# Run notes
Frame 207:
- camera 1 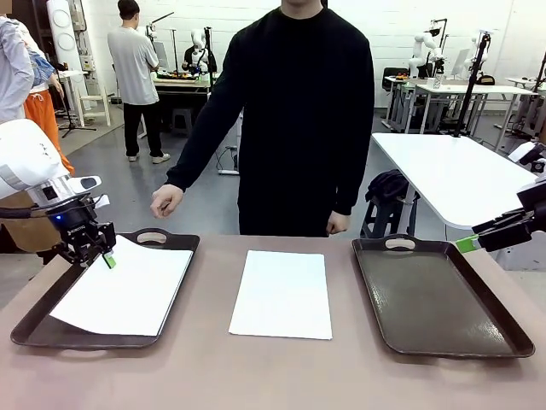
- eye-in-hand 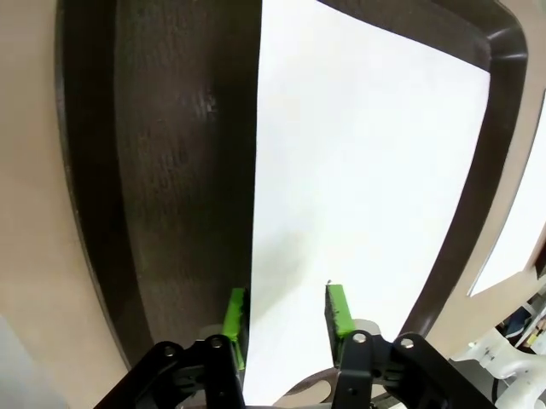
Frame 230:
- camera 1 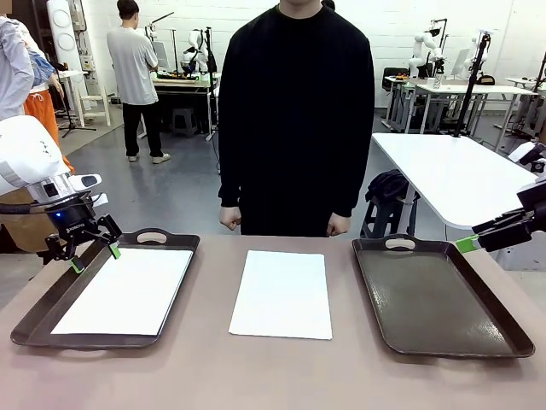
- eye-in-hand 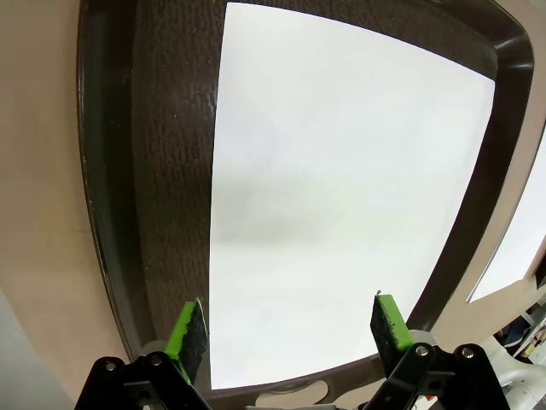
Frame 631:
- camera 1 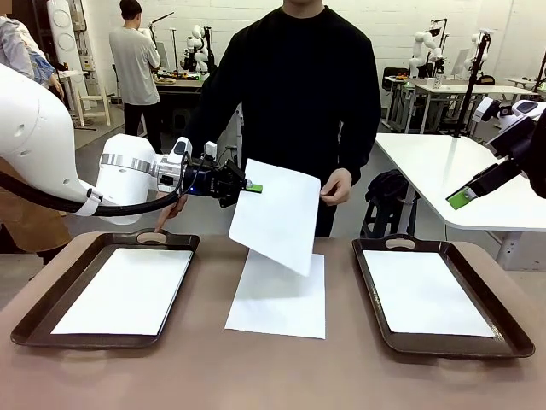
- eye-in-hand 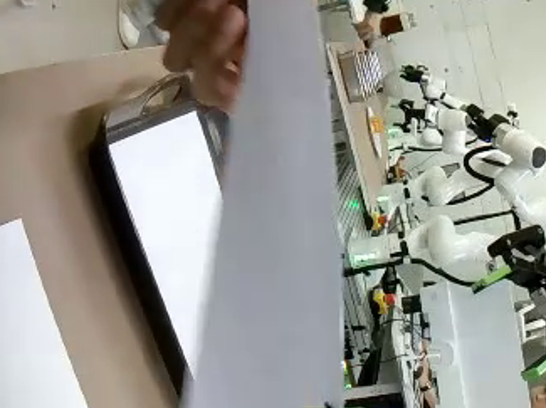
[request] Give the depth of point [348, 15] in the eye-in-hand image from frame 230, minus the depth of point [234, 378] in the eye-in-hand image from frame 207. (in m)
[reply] 0.049 m
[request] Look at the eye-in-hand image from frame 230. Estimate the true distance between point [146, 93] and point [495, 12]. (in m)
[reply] 0.218 m
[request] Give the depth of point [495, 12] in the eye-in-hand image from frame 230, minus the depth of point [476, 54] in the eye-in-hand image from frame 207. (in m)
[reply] -0.036 m
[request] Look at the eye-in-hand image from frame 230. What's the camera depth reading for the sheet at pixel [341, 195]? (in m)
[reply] 0.185 m
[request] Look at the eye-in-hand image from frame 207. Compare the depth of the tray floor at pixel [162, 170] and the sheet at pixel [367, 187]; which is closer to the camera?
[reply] the tray floor
